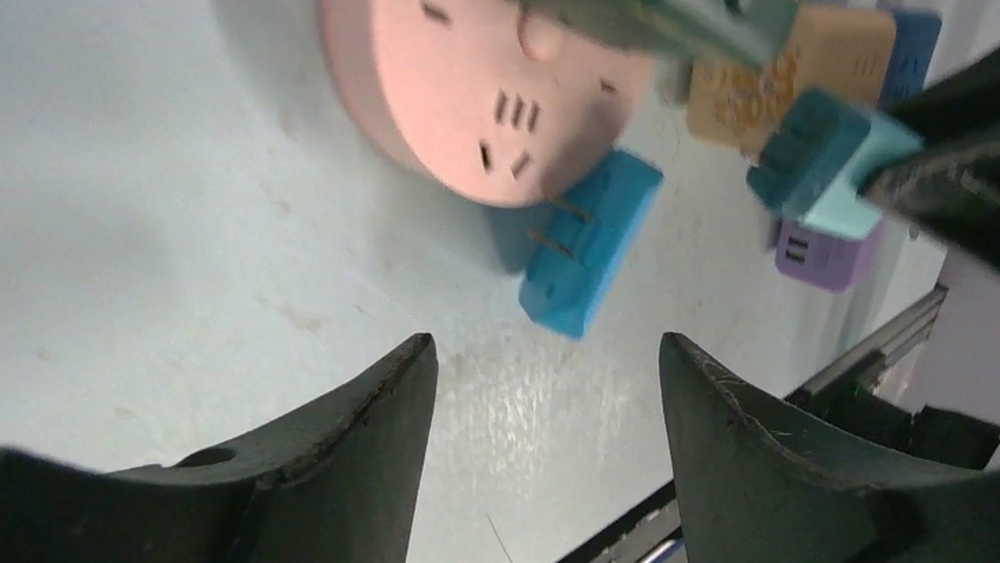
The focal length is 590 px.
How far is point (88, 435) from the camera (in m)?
0.152
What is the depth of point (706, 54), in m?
0.137
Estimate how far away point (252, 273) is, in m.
0.164
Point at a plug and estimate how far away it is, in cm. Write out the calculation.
Pixel: (603, 207)
Edge pixels: (538, 324), (625, 153)
Apparent size = sqrt((625 - 538)^2 + (324 - 153)^2) = 192 px
Actual size ≈ 6.4 cm
Depth = focal length * actual size / apparent size = 590 * 6.4 / 192 = 19.7 cm
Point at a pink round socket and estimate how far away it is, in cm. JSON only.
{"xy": [486, 94], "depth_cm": 15.9}
